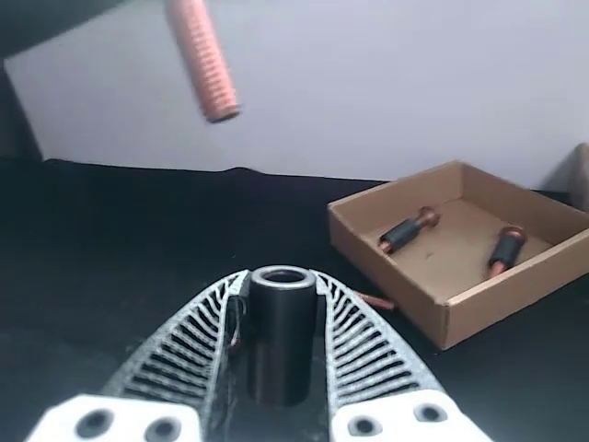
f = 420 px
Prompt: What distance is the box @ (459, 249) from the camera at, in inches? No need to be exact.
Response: Looks like 14 inches.

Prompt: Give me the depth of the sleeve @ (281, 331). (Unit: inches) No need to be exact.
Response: 5 inches, roughly.

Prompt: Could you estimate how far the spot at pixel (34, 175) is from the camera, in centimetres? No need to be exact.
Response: Around 66 centimetres.

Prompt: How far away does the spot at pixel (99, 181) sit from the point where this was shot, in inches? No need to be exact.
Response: Close to 23 inches.

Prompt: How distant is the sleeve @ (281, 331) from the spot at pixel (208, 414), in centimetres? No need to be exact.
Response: Roughly 4 centimetres.

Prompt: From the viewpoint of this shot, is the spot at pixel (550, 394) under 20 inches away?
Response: yes

